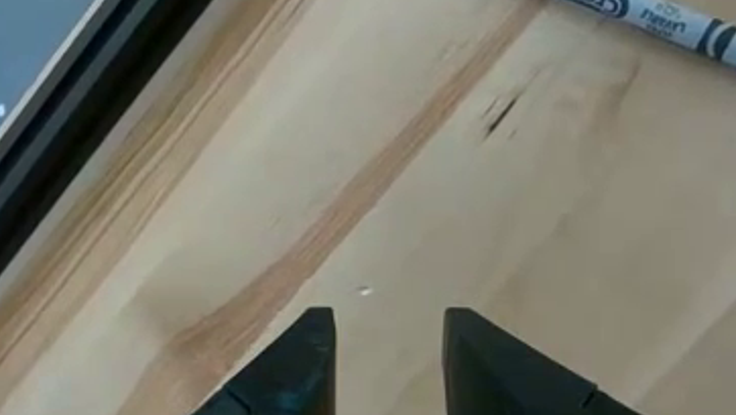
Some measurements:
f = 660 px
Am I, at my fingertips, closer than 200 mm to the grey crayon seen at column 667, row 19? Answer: yep
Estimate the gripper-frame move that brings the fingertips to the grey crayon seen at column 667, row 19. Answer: 76 mm right / 48 mm up / 82 mm forward
